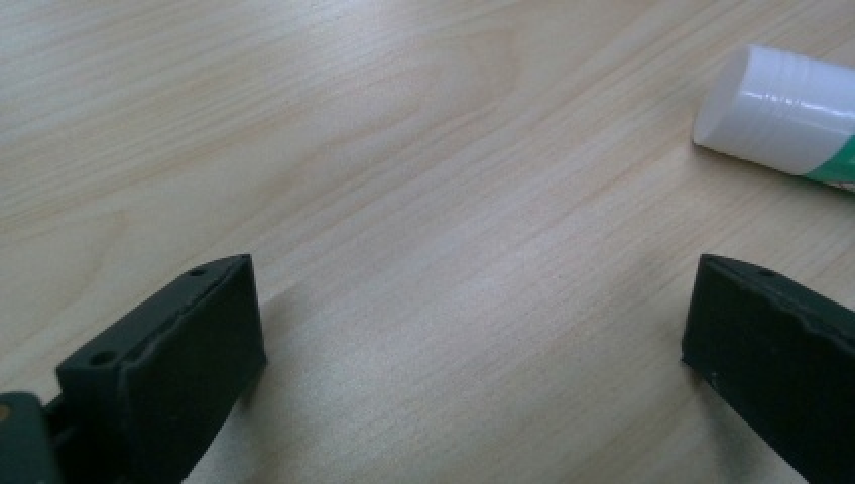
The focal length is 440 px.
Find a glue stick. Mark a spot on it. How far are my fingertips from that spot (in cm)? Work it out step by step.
Where the fingertips would meet: at (467, 267), depth ≈ 11.2 cm
Glue stick: at (781, 111), depth ≈ 10.1 cm
Ahead = object depth − fingertip depth = 10.1 − 11.2 = -1.1 cm
Right of the fingertips ≈ 7.2 cm
Down from the fingertips ≈ -3.7 cm
Distance = √(ahead² + right² + down²) = √((-1.1)² + 7.2² + (-3.7)²) = 8.2 cm
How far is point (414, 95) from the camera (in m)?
0.13
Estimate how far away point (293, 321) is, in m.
0.10
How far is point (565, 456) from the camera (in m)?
0.09
